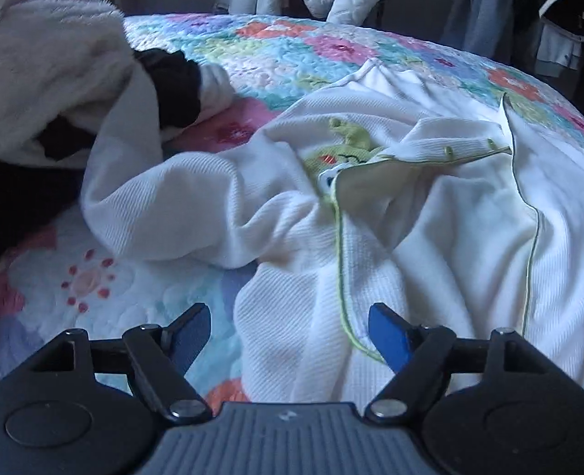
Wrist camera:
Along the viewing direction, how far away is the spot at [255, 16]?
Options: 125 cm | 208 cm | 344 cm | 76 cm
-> 76 cm
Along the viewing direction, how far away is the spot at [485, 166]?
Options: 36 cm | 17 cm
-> 36 cm
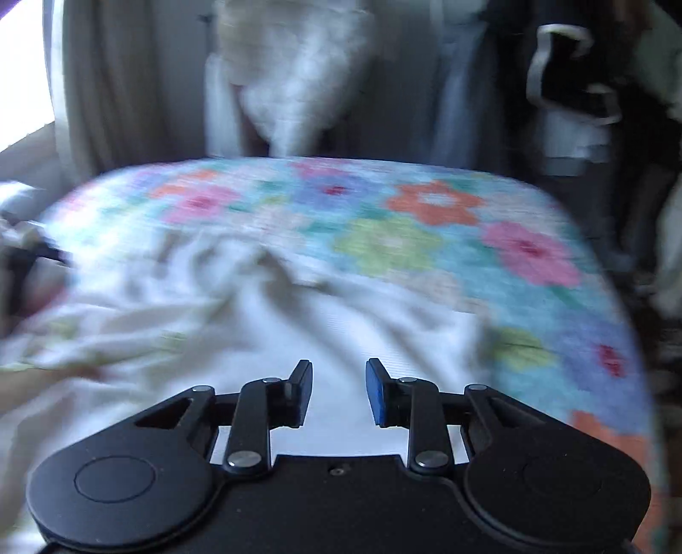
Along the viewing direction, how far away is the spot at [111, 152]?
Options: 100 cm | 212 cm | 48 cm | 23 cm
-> 100 cm
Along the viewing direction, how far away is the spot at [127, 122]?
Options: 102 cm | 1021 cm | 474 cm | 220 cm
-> 102 cm
